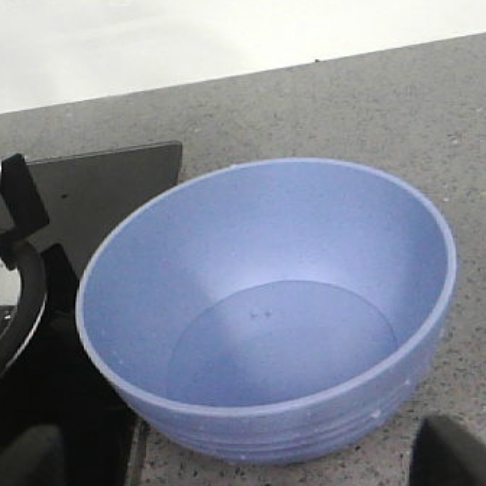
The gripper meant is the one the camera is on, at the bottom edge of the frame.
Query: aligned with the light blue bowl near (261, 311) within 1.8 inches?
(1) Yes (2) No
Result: (2) No
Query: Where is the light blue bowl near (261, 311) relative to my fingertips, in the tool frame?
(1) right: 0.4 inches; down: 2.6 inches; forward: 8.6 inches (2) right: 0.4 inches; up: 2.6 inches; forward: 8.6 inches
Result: (1) right: 0.4 inches; down: 2.6 inches; forward: 8.6 inches
